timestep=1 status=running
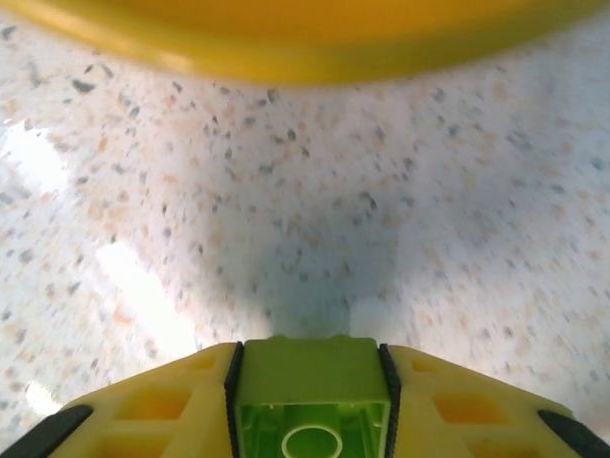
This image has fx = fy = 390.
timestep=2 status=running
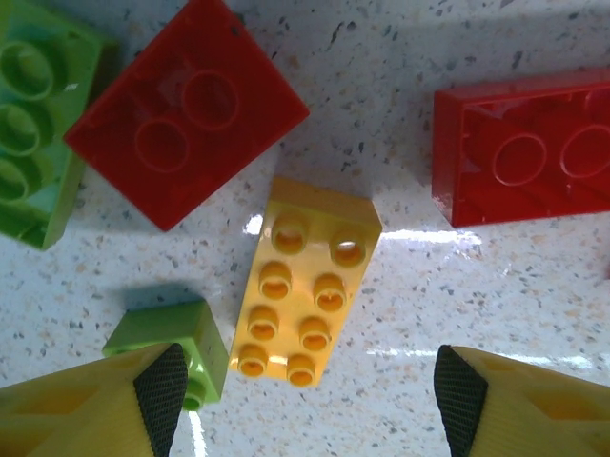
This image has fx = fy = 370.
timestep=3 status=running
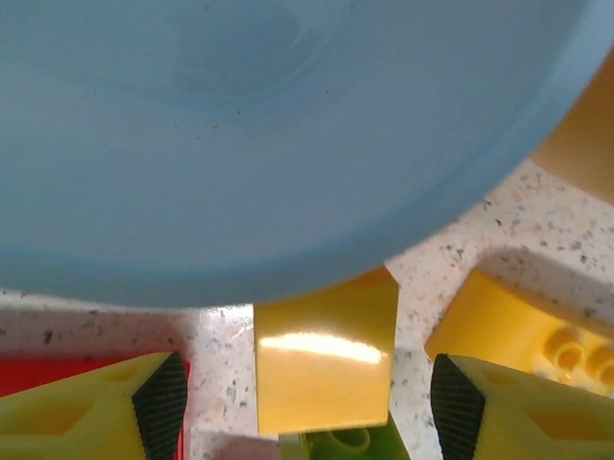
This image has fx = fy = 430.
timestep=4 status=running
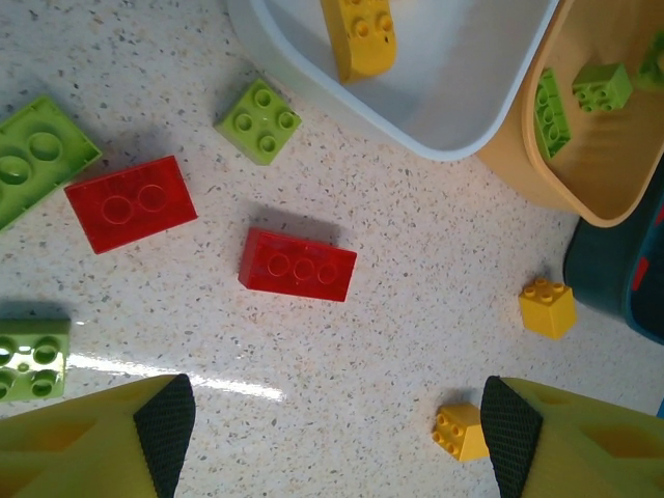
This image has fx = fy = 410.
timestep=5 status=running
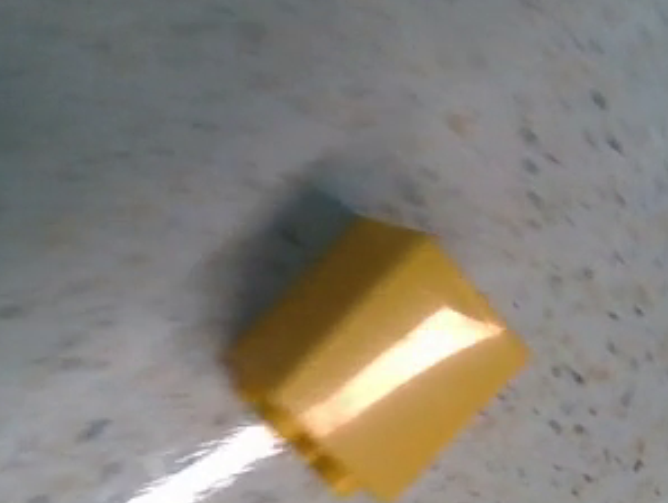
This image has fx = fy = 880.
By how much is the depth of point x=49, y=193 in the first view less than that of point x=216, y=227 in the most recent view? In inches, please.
3.0 inches
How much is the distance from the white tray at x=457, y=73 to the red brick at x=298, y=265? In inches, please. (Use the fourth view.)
~6.4 inches
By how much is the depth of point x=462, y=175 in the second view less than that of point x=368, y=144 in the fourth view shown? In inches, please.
6.7 inches
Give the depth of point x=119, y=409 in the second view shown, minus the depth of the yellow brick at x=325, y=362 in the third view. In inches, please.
-1.3 inches
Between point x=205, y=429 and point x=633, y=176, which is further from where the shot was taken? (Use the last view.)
point x=633, y=176
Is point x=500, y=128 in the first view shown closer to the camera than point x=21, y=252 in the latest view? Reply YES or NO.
YES
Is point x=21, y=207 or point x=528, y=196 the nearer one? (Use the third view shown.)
point x=21, y=207
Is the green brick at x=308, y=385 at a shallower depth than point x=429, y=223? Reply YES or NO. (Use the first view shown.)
YES
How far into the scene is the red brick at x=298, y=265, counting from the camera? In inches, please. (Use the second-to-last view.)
~9.1 inches
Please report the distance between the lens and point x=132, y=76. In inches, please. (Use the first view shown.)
~3.3 inches
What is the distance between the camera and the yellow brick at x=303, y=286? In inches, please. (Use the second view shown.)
~4.2 inches
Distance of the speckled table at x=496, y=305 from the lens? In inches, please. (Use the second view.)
~5.3 inches
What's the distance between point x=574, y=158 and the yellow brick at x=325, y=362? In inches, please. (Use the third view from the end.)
~2.6 inches
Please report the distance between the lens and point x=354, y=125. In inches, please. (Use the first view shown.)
~3.6 inches
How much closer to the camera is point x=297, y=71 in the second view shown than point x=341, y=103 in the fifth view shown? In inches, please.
3.0 inches
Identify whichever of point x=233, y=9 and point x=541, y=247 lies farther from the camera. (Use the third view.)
point x=541, y=247
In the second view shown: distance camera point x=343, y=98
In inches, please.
~4.0 inches
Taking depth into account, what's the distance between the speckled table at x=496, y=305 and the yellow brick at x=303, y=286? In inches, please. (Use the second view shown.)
~3.0 inches
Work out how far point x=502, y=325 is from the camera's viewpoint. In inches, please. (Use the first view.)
~4.5 inches
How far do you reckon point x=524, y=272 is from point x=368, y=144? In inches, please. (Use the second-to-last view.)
~8.0 inches
